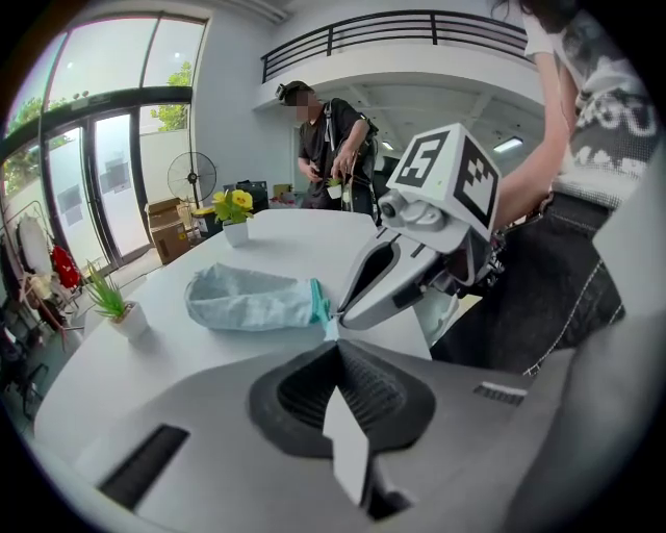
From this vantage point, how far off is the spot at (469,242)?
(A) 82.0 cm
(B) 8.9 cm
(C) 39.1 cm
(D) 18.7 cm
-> (B)
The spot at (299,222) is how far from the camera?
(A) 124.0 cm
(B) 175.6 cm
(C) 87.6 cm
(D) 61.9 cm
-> (D)
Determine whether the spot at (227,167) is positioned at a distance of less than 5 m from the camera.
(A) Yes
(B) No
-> (A)
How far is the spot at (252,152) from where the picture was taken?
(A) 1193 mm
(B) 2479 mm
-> (B)
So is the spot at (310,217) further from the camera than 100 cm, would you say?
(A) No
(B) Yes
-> (A)
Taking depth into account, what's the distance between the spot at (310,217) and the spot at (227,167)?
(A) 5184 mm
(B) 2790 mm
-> (B)
